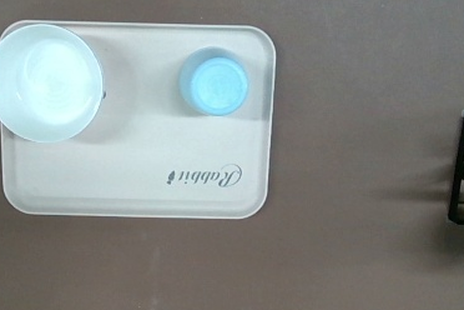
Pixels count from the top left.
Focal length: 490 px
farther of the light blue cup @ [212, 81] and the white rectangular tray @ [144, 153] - the white rectangular tray
